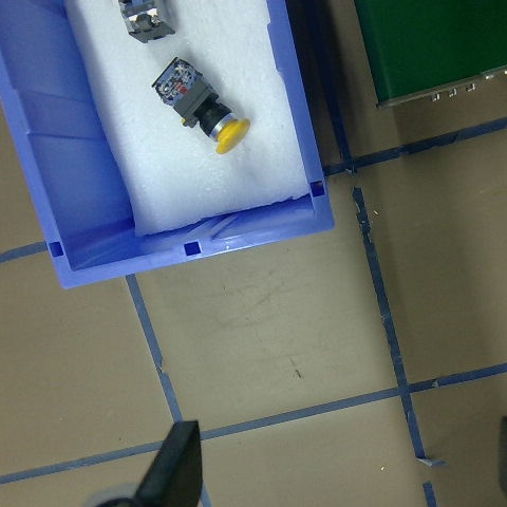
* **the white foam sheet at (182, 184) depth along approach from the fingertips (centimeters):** 29
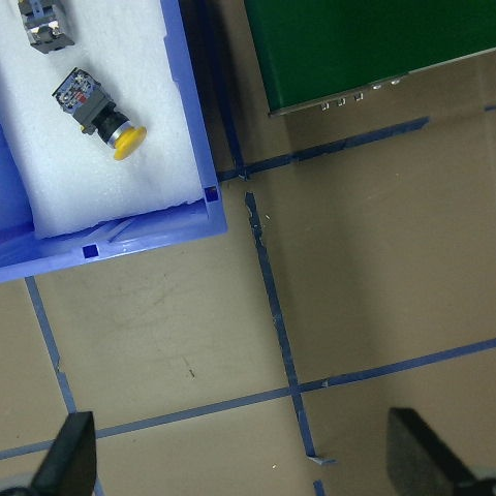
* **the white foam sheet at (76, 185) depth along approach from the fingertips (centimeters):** 30
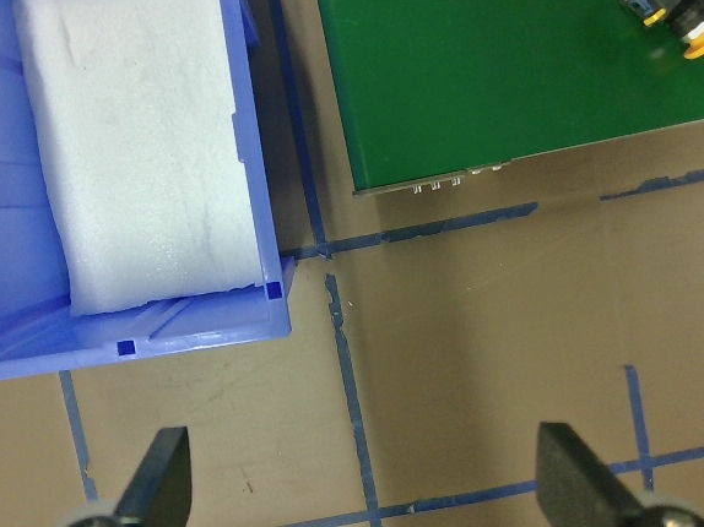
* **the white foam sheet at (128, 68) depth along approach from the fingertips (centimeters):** 30
